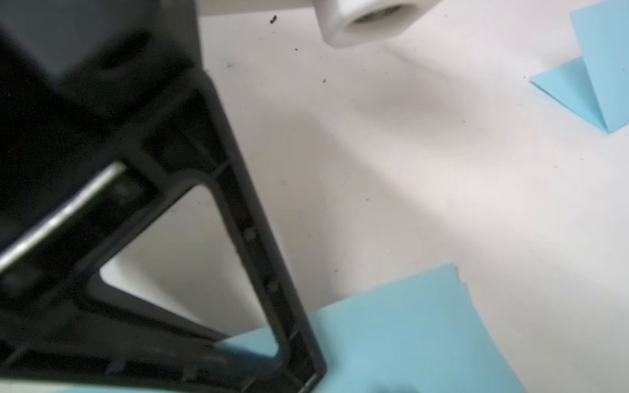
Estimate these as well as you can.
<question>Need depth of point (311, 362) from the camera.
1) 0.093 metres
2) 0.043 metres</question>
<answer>1) 0.093 metres</answer>
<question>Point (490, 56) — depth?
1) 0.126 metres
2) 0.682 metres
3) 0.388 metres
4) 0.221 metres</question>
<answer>4) 0.221 metres</answer>
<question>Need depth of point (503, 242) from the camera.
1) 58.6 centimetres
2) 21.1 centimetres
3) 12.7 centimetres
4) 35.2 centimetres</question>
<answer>3) 12.7 centimetres</answer>
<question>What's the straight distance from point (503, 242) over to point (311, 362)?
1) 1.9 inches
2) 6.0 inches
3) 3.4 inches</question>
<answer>3) 3.4 inches</answer>
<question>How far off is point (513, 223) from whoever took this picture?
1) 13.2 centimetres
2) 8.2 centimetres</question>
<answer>1) 13.2 centimetres</answer>
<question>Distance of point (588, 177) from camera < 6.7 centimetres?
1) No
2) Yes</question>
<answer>1) No</answer>
